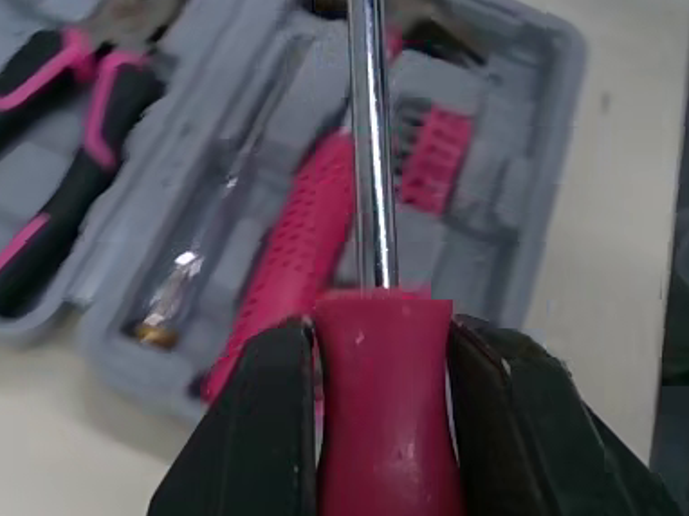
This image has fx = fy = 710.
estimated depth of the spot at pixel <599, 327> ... 0.251 meters
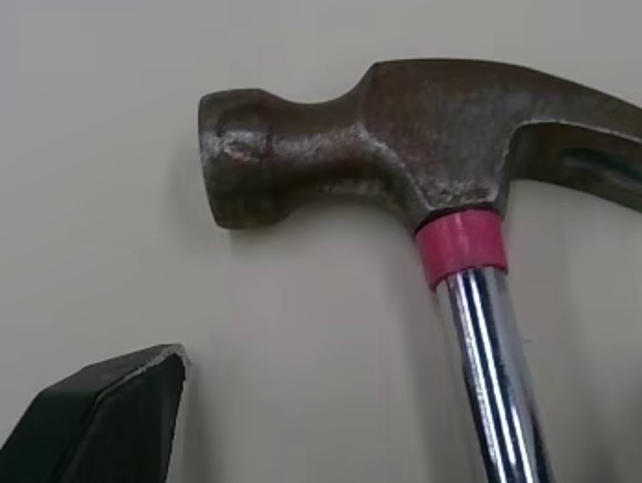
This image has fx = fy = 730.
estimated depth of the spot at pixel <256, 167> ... 0.103 meters
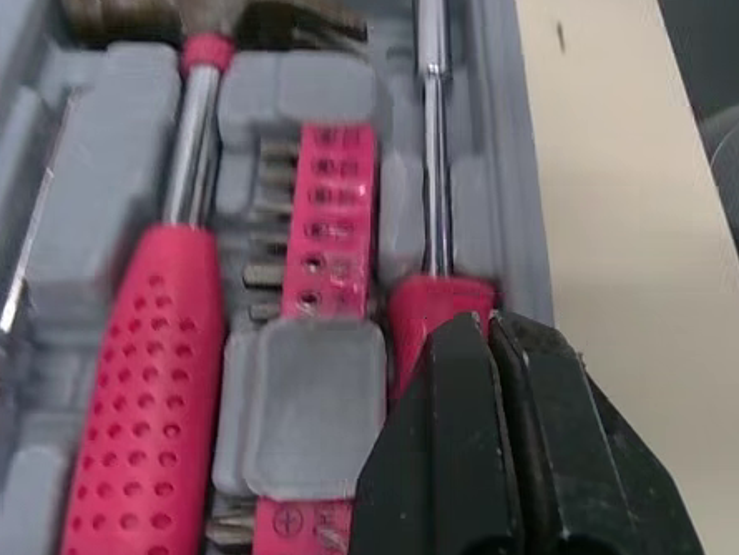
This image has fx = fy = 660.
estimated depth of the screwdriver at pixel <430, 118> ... 0.146 meters
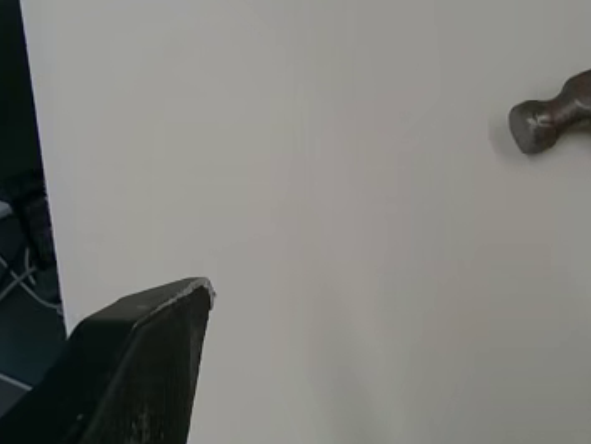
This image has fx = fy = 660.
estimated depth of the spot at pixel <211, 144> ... 0.277 meters
